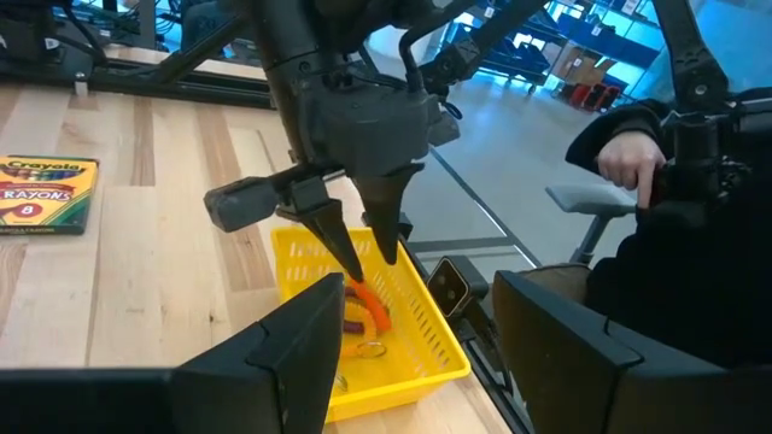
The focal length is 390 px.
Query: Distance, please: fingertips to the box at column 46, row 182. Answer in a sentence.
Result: Measured at the fingertips, my distance to the box at column 46, row 182 is 394 millimetres.
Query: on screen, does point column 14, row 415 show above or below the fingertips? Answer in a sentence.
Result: In the photo, point column 14, row 415 is below the fingertips.
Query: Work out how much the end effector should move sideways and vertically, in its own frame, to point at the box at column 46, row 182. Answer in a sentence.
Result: The in-plane displacement from the gripper axis to the box at column 46, row 182 amounts to 314 millimetres left and 30 millimetres down.
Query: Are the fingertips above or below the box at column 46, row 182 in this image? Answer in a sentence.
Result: The fingertips appear below the box at column 46, row 182 in the image.
